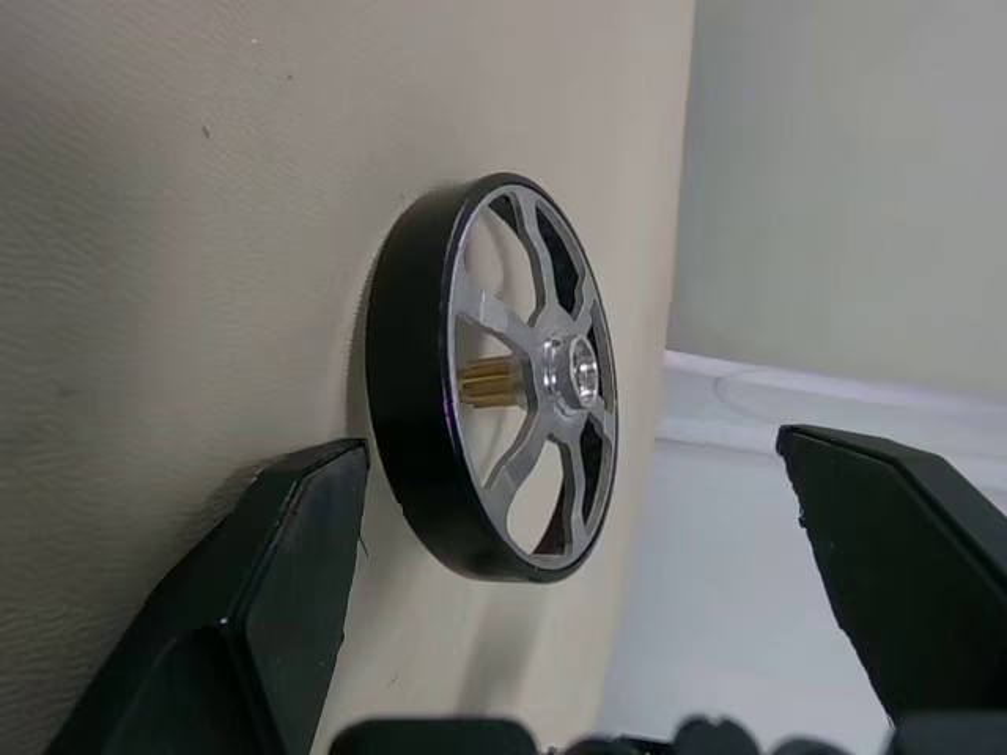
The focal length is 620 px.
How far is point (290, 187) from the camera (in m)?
0.091
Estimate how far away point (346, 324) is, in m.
0.106
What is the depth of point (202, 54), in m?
0.074
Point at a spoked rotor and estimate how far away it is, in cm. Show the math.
Location: (496, 378)
Edges: (474, 183), (507, 579)
Span in pixels = √((507 - 474)² + (579 - 183)²) = 397 px
True span ≈ 7.7 cm
Distance from the camera = focal length · true span / span in pixels = 620 · 7.7 / 397 = 12.0 cm
